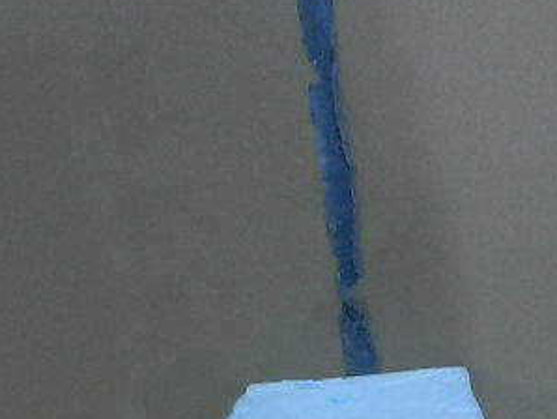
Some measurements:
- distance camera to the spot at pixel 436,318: 24.1 cm.
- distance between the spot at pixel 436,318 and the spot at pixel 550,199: 4.6 cm.
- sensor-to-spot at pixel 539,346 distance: 23.8 cm.
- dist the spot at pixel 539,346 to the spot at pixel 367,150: 7.3 cm.
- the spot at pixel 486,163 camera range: 23.8 cm.
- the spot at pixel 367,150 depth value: 24.1 cm.
